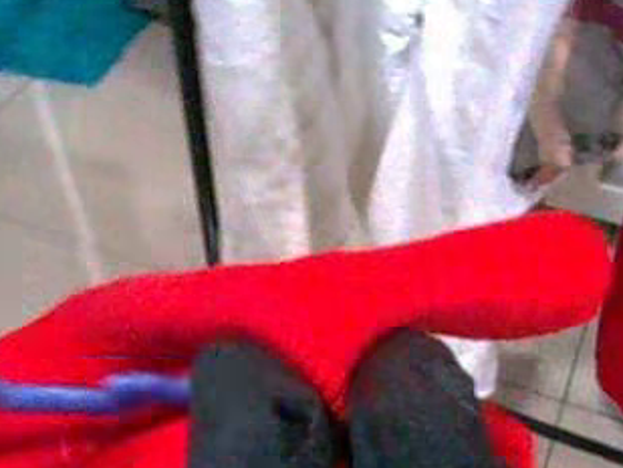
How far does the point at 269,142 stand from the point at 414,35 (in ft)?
0.436

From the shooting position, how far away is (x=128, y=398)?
0.109 m

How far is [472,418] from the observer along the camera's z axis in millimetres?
71

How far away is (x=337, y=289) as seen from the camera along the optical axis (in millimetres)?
86

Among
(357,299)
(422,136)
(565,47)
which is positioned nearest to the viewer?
(357,299)

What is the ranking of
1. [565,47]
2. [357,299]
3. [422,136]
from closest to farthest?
[357,299]
[565,47]
[422,136]

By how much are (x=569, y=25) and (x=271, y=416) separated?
1.371 feet

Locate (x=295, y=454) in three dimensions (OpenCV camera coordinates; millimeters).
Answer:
(-1, 18, 66)

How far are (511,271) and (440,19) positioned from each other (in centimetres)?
49.3

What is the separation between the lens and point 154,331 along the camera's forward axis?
10.0 centimetres

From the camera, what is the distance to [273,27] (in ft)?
1.734

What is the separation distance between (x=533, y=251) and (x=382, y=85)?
568mm

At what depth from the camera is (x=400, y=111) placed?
25.38 inches

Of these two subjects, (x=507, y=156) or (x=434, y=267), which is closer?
(x=434, y=267)

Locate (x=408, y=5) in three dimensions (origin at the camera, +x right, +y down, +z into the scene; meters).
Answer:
(0.067, -0.157, 0.589)

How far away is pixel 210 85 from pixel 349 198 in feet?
0.777

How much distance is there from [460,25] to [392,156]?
15.2cm

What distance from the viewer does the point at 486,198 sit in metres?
0.554

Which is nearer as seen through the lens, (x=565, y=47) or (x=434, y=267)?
(x=434, y=267)

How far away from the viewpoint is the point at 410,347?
0.079 metres

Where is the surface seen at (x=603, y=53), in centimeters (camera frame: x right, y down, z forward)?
(15.0, -9.2, 43.8)

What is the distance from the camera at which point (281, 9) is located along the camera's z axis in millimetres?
539
